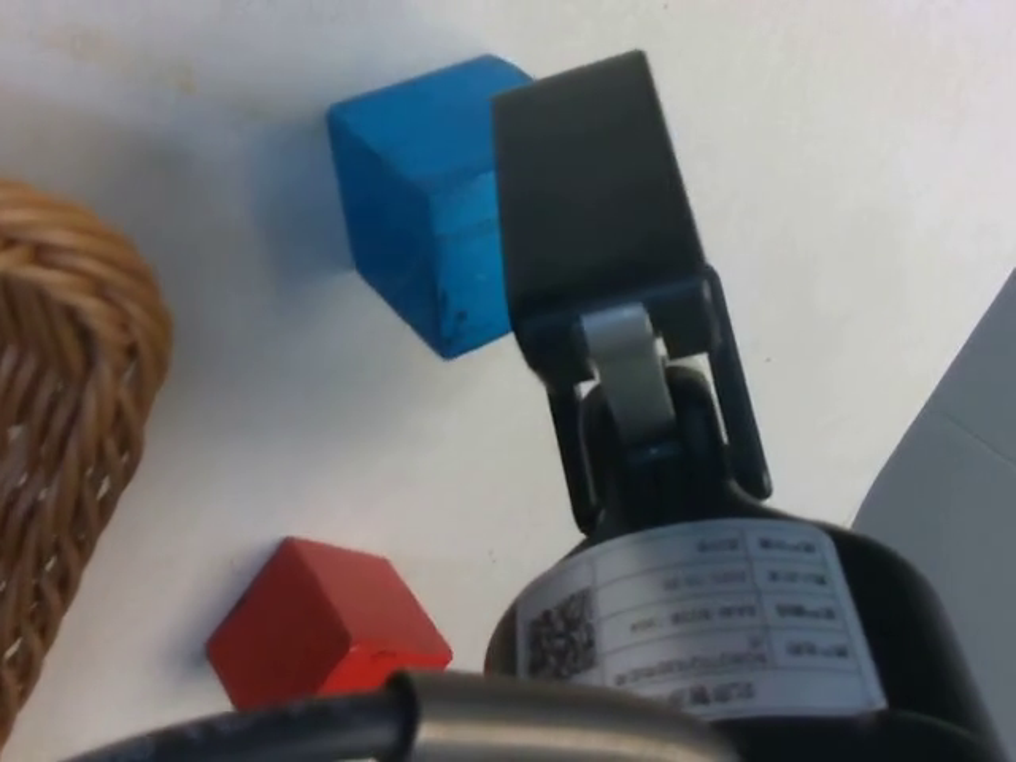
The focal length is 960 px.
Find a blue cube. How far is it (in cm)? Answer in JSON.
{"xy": [410, 142], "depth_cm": 22.5}
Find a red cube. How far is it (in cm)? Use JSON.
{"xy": [329, 619], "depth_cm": 29.5}
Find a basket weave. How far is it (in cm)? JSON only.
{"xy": [86, 329], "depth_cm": 17.3}
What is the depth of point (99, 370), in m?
0.175
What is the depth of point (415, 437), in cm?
32.5
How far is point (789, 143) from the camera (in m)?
0.351
